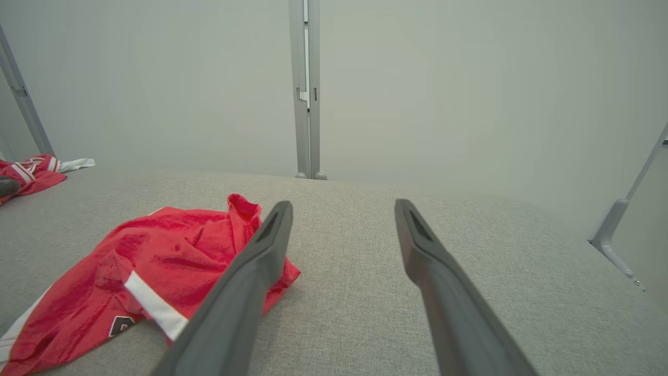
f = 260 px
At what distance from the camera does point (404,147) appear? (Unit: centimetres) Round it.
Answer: 77 centimetres
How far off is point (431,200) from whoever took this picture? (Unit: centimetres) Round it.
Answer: 44 centimetres
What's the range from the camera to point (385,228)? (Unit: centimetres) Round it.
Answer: 36 centimetres
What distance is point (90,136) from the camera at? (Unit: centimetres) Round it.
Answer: 89 centimetres
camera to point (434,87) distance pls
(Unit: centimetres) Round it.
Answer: 69 centimetres
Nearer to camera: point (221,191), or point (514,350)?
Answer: point (514,350)
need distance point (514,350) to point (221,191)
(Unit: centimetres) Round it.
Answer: 45 centimetres
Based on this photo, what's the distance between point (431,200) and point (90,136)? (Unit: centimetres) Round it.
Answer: 115 centimetres
